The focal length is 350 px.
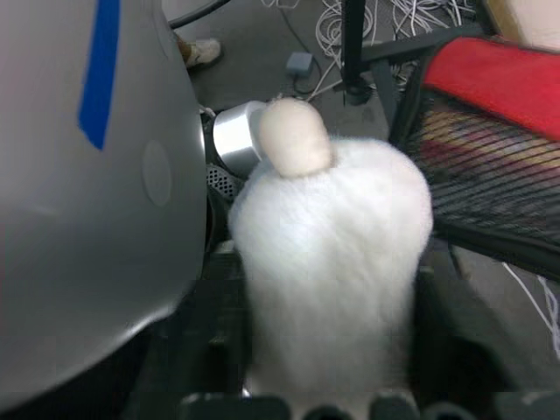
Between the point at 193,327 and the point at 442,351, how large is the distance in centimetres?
4.6

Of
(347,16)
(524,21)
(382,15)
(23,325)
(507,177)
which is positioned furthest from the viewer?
(382,15)

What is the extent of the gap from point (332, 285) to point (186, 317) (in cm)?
2.9

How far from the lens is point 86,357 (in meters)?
0.121

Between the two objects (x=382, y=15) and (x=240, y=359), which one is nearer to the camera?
(x=240, y=359)

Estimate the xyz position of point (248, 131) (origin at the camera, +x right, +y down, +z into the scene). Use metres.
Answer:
(-0.027, -0.076, 0.333)

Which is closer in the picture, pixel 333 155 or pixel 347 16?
pixel 333 155

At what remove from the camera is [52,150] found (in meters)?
0.105

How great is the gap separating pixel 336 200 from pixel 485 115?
0.460 feet

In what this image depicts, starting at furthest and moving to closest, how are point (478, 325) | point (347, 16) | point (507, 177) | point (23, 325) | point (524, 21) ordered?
point (347, 16) > point (524, 21) > point (507, 177) > point (23, 325) > point (478, 325)

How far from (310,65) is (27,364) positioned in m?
1.079

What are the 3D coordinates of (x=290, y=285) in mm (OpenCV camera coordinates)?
(3, 15, 69)

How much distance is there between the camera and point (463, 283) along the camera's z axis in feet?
0.235

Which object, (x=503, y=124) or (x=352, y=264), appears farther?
(x=503, y=124)

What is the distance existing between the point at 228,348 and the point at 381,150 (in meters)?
0.051

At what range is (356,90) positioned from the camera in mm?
964

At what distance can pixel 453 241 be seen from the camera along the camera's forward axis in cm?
16.2

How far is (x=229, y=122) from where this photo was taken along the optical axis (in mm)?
343

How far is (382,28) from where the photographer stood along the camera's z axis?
3.324 feet

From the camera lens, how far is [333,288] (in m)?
0.068

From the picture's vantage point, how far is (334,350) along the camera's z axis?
0.226 ft

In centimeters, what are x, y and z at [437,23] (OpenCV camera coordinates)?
(45.9, -53.5, 97.7)

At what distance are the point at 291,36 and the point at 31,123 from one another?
1146 millimetres
